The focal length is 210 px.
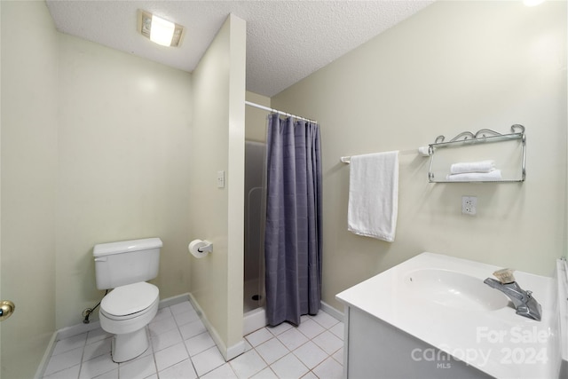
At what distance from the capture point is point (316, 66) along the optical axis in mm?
2053

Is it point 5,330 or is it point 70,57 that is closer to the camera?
point 5,330

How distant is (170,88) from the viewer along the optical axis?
2.09 meters

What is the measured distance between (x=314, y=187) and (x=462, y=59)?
51.0 inches

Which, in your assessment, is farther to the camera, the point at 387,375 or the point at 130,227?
the point at 130,227

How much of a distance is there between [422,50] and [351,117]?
1.99ft

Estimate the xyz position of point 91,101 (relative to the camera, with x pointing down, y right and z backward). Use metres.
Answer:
(-0.72, -1.57, -1.74)

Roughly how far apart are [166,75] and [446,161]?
2.45 metres

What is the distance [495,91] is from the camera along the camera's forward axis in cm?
111

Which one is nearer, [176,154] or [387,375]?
[387,375]

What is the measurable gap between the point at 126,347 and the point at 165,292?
0.68 meters

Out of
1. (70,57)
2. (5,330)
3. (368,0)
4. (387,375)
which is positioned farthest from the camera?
(70,57)

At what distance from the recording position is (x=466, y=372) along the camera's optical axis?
54 cm

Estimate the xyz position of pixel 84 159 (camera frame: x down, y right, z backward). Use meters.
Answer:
(-0.24, -1.61, -1.72)

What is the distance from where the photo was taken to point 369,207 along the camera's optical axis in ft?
5.21

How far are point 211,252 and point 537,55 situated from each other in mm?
2216

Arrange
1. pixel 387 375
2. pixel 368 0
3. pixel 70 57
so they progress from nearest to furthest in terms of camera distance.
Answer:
pixel 387 375 → pixel 368 0 → pixel 70 57

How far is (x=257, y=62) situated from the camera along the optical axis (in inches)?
79.0

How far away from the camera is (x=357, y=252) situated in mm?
1764

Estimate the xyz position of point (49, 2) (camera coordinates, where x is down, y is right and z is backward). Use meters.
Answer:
(-1.19, -1.49, -1.35)

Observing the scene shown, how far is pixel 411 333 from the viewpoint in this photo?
629mm

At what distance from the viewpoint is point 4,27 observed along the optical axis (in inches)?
36.9

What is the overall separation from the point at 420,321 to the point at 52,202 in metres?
2.32
